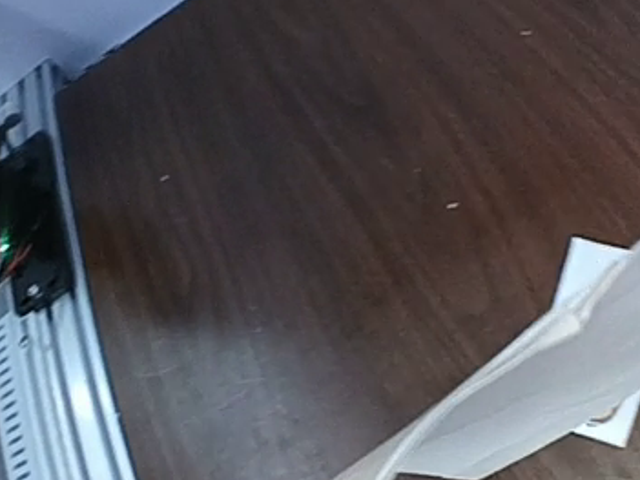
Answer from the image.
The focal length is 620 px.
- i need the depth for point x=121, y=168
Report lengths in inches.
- 21.2 inches.
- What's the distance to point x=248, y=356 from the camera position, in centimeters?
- 41.9 centimeters.
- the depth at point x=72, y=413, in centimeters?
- 45.6 centimeters.
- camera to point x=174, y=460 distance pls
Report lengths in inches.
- 16.1 inches.
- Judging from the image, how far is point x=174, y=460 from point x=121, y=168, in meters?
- 0.266 meters.
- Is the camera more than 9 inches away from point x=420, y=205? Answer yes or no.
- Yes.
